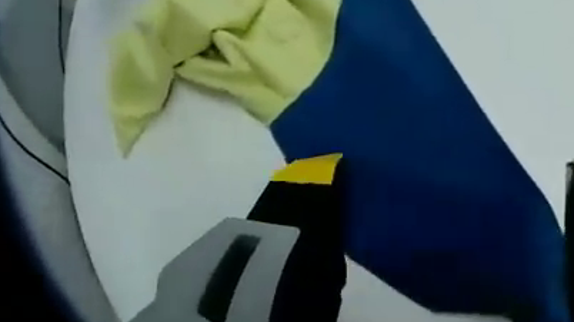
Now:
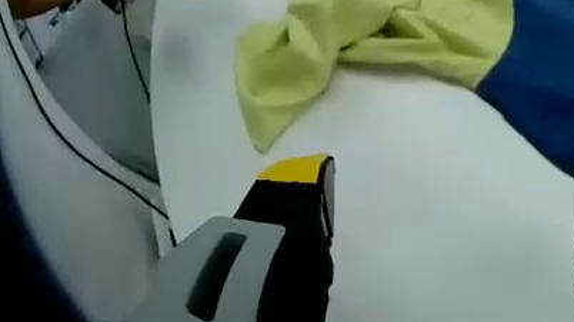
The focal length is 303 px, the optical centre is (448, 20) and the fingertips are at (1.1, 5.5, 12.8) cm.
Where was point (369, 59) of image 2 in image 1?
[195, 79]
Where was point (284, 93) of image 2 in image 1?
[134, 104]
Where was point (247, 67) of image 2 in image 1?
[111, 71]
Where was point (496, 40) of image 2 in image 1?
[300, 76]
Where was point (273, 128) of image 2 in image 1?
[128, 139]
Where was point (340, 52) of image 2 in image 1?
[174, 68]
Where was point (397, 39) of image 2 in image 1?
[215, 61]
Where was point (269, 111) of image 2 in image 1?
[120, 122]
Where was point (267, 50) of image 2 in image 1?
[125, 57]
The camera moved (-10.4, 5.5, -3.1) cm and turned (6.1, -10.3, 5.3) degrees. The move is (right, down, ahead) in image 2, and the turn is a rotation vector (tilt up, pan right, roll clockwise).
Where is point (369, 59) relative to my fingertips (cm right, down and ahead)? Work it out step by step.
Same point in image 1: (195, 79)
Lens distortion: too large to triangulate
Depth by eye ≈ 23.9 cm
Right of the camera ≈ -6.4 cm
Down from the camera ≈ 3.1 cm
From the fingertips = (right, down, depth) − fingertips = (-6.4, 3.1, 23.9) − (1.1, 5.5, 12.8) = (-7.5, -2.4, 11.1) cm
Would closing now pinch that exact spot? no
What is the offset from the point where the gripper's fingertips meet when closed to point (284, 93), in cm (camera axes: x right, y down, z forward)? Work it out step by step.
Same point in image 1: (134, 104)
Lens distortion: too large to triangulate
Depth by eye ≈ 21.7 cm
Right of the camera ≈ -13.4 cm
Down from the camera ≈ 6.0 cm
From the fingertips = (right, down, depth) − fingertips = (-13.4, 6.0, 21.7) − (1.1, 5.5, 12.8) = (-14.5, 0.5, 8.9) cm
Would closing now pinch that exact spot? no
